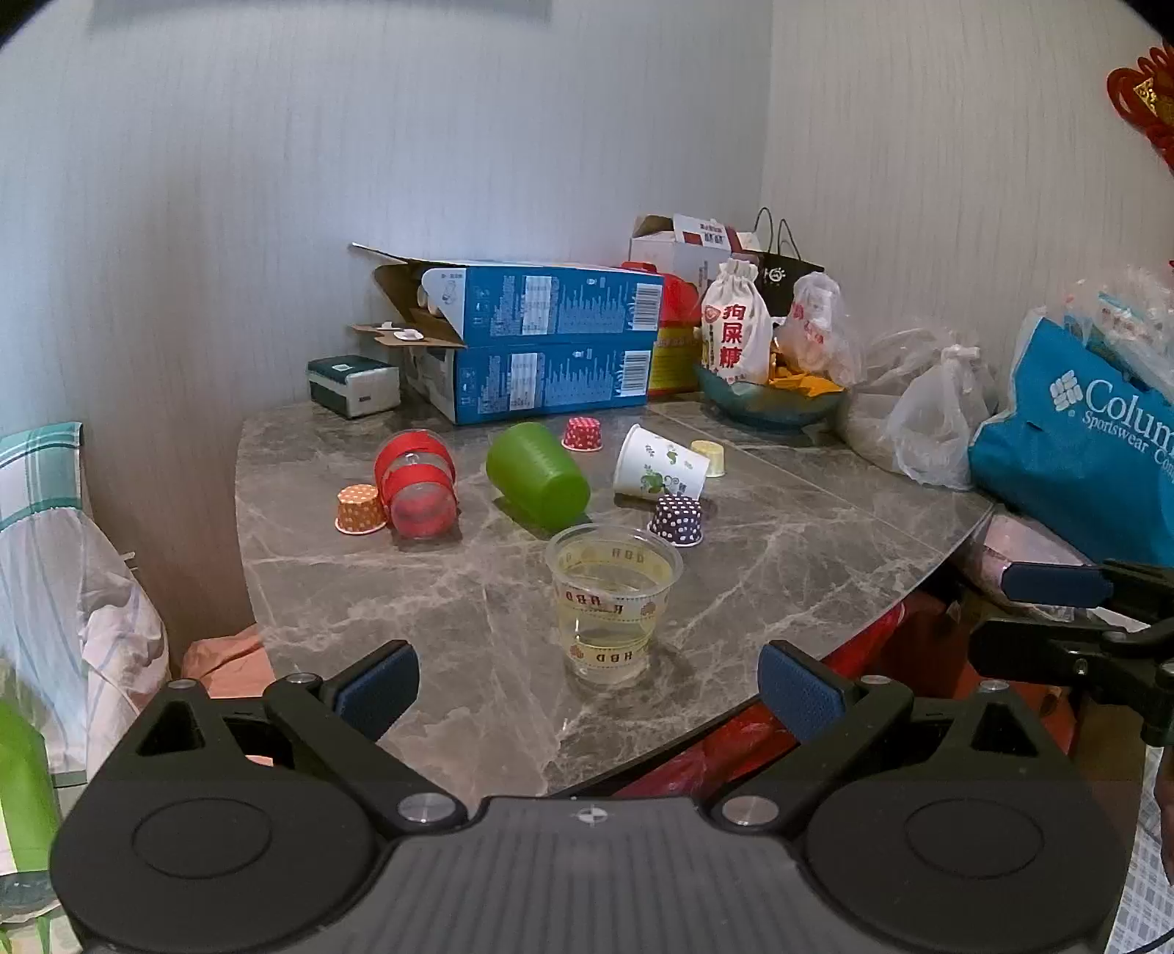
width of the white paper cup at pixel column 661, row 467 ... 58mm
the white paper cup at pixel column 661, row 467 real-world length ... 83mm
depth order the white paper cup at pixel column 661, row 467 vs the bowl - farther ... The bowl
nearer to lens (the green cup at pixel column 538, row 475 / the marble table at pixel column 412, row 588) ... The marble table
